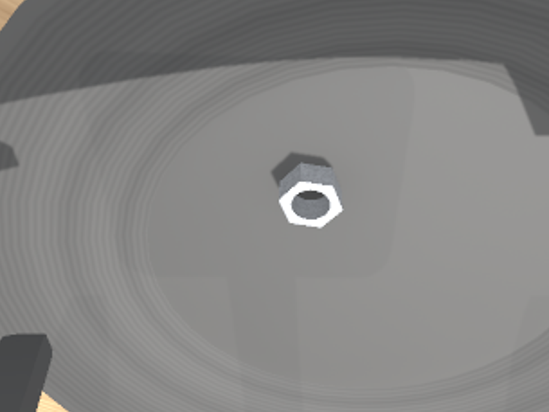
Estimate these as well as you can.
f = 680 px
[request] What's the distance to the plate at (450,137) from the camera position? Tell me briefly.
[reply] 5.8 in.
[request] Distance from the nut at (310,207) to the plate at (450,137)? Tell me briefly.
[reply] Close to 1.4 in.
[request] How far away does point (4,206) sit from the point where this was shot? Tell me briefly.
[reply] Estimated at 5.9 in.
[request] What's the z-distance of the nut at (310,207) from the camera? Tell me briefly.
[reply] I'd say 6.3 in.
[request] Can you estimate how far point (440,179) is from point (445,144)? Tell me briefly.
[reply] Roughly 0.4 in in a straight line.
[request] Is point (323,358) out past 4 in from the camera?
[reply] yep
